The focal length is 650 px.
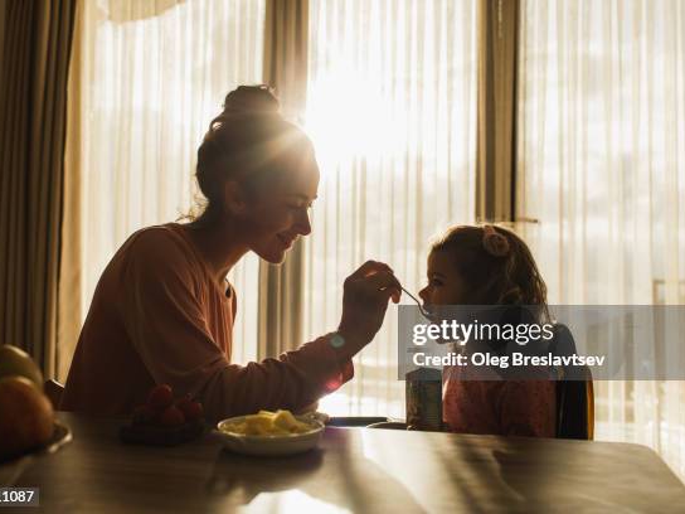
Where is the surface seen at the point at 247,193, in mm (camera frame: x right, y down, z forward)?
(-207, -138, 1411)

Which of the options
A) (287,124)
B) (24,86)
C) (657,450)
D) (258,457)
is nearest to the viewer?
(258,457)

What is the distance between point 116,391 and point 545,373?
0.96 metres

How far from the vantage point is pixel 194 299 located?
4.09 ft

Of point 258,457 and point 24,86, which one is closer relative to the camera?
point 258,457

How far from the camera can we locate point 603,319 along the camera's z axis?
2619 mm

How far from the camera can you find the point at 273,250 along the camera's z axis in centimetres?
147

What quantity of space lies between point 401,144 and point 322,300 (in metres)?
0.77

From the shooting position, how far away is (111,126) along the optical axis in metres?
3.12

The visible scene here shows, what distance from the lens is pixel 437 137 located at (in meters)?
2.79

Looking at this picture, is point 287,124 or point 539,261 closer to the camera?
point 287,124

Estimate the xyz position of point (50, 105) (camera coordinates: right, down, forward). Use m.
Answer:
(-1.36, -0.71, 3.00)

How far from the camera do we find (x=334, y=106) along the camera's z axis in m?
2.88

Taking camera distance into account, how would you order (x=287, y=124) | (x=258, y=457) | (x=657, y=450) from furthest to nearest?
(x=657, y=450)
(x=287, y=124)
(x=258, y=457)

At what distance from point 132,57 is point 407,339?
6.10 ft

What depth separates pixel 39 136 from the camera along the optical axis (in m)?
3.00

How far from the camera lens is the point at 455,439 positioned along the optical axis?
980mm

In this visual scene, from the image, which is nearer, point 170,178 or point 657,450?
point 657,450

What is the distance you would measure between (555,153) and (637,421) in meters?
1.11

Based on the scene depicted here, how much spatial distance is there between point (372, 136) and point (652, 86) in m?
1.14

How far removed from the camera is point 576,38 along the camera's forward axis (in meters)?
2.68

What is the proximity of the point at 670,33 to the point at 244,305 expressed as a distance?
2105mm

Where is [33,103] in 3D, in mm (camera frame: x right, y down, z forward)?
(-1449, -717, 3017)
